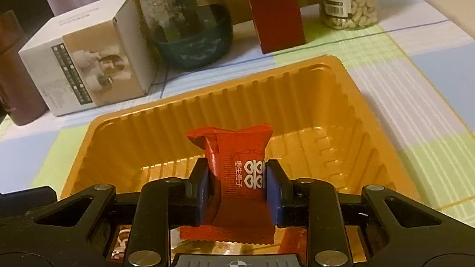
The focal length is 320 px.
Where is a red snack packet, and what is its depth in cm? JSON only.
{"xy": [237, 215], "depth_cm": 12.8}
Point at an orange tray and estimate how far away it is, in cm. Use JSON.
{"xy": [328, 134], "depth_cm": 30.3}
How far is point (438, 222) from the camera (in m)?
0.065
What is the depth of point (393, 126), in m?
0.293
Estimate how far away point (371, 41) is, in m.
0.422
